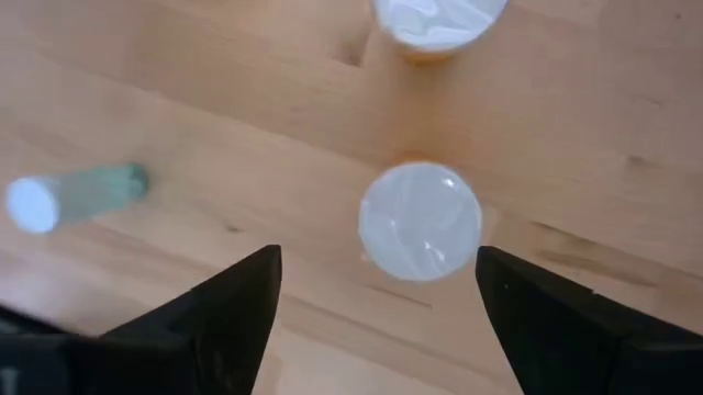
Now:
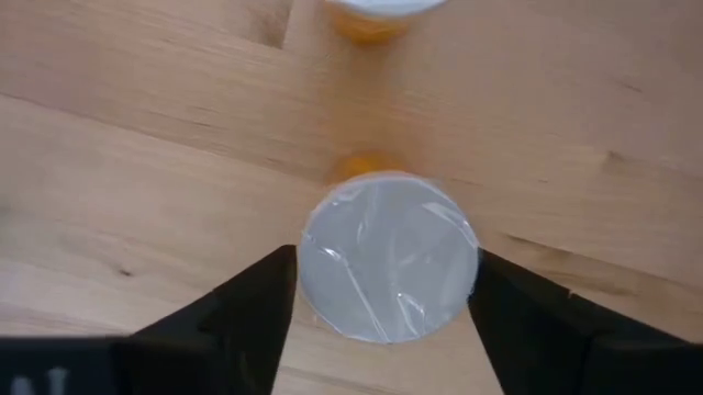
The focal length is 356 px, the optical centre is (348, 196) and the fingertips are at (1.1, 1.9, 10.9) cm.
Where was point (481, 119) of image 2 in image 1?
[518, 125]
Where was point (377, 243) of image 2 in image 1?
[412, 210]
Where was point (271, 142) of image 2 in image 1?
[349, 137]
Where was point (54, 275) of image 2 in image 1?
[183, 227]
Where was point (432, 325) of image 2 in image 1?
[450, 267]
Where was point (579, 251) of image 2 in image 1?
[601, 241]
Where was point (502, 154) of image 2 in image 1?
[535, 155]
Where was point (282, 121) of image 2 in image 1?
[359, 121]
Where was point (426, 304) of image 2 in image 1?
[446, 254]
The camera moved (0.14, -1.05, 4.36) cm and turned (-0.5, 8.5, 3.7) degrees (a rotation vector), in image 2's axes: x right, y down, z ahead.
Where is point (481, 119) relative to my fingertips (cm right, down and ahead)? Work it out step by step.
Same point in image 1: (518, 125)
Lens distortion: small
With the camera's turn undone = (518, 125) rotated by (0.5, -8.5, -3.7) degrees = (453, 117)
Shift in x = 453 - 481 = -28 px
Pixels from centre = 453 - 348 = 105 px
Depth = (focal length * move right - pixels from centre * move ahead) / shift = (356 * 0.14 - 105 * 4.36) / (-28) = (49.84 - 457.8) / (-28) = -407.96 / (-28) = 14.6 cm
Right of the camera = (x - centre x) * depth / focal length = (481 - 348) * 14.6 / 356 = 5.5 cm
Down from the camera = (y - centre y) * depth / focal length = (119 - 196) * 14.6 / 356 = -3.2 cm
Offset = (right, down, depth) - fingertips = (5.5, -3.2, 14.6) - (1.1, 1.9, 10.9) = (4.4, -5.1, 3.7) cm
Between the fingers? no
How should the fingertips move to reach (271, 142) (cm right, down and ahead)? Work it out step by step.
Same point in image 1: (349, 137)
Lens distortion: small
With the camera's turn undone = (349, 137) rotated by (0.5, -8.5, -3.7) degrees = (292, 135)
Shift in x = 292 - 271 = 21 px
Pixels from centre = 292 - 348 = -56 px
Depth = (focal length * move right - pixels from centre * move ahead) / shift = (356 * 0.14 - (-56) * 4.36) / 21 = (49.84 - (-244.16)) / 21 = 294 / 21 = 14.0 cm
Right of the camera = (x - centre x) * depth / focal length = (271 - 348) * 14.0 / 356 = -3.0 cm
Down from the camera = (y - centre y) * depth / focal length = (142 - 196) * 14.0 / 356 = -2.1 cm
Offset = (right, down, depth) - fingertips = (-3.0, -2.1, 14.0) - (1.1, 1.9, 10.9) = (-4.1, -4.0, 3.1) cm
Between the fingers? no
